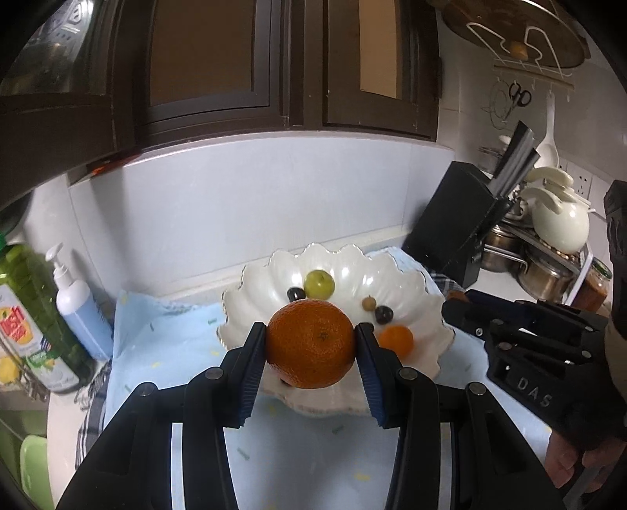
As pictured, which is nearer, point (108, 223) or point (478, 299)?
point (478, 299)

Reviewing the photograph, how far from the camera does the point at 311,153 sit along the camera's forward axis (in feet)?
1.097

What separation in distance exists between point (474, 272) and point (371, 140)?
1.062 feet

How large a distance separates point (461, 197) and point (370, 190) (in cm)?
16.9

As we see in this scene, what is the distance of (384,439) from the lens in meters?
0.195

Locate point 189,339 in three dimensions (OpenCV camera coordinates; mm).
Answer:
(-173, 103, 301)

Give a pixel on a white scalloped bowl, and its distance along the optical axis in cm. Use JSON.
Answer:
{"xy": [408, 282], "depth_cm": 34.0}

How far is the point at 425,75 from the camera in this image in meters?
0.405

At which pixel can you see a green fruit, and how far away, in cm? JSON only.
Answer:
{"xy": [319, 284], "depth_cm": 34.9}

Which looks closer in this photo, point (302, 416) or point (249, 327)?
point (302, 416)

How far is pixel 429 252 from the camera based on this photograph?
44.4cm

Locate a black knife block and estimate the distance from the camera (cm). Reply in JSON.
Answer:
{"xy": [450, 223], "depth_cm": 37.7}

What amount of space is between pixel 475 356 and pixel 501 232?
316 millimetres

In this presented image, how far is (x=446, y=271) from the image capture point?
415 millimetres

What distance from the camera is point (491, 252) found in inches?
16.15

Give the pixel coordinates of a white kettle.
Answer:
[560, 220]

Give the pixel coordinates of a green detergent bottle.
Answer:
(27, 313)

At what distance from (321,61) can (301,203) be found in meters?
0.269

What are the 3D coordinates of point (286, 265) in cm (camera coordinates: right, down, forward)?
(-3.8, -0.2, 37.6)

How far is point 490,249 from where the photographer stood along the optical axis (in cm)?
41.6

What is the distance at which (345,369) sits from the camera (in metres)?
0.105

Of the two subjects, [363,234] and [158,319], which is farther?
[363,234]
